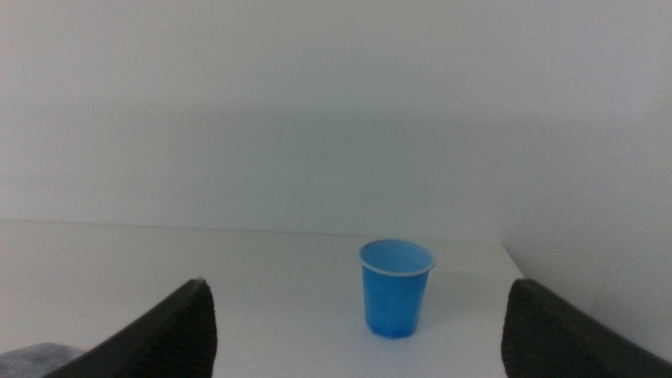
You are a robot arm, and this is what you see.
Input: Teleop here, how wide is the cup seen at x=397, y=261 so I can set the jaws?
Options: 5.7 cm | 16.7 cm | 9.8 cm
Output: 5.7 cm
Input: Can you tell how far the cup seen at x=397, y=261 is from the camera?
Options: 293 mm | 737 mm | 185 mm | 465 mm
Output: 465 mm
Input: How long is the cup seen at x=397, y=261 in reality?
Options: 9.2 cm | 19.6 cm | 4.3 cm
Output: 9.2 cm
